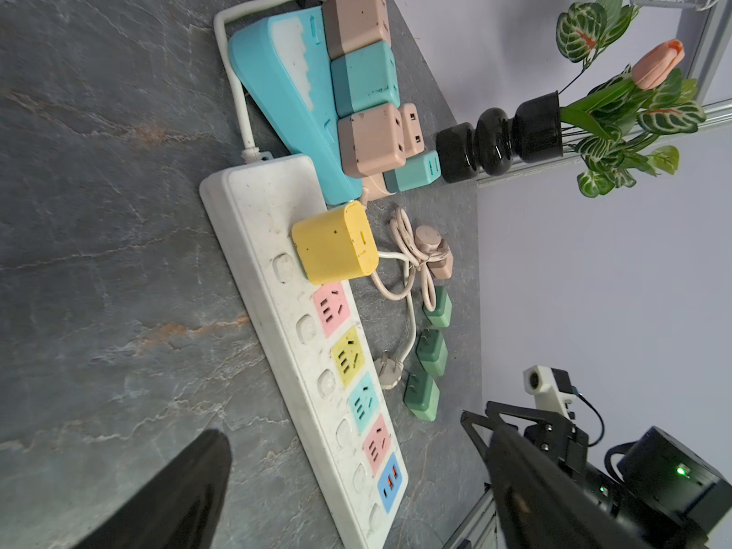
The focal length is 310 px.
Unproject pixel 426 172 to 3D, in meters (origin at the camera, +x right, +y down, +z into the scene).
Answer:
(0.056, -0.089, 0.288)

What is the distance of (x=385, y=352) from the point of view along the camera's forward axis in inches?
12.63

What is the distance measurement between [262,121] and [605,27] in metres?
0.467

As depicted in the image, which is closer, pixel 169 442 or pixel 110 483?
pixel 110 483

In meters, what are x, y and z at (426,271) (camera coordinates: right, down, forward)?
(0.078, -0.003, 0.405)

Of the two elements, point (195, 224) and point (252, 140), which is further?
point (252, 140)

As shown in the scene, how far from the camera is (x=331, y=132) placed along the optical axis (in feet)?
0.740

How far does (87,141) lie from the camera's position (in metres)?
0.136

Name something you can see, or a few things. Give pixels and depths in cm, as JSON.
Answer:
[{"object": "yellow plug", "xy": [333, 246], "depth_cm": 18.4}, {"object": "white power strip", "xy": [257, 205], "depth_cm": 17.7}, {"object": "blue strip", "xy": [289, 89], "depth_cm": 18.9}]

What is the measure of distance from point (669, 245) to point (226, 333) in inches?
31.71

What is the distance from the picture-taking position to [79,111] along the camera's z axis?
13.4 centimetres

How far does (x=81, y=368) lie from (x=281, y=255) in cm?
10.6

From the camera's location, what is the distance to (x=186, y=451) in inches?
3.18

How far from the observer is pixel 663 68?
332 millimetres

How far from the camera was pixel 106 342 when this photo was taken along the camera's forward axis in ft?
0.449

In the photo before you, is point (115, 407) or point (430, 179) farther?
point (430, 179)

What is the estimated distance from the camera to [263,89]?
18.8 centimetres

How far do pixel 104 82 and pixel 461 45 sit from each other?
550mm
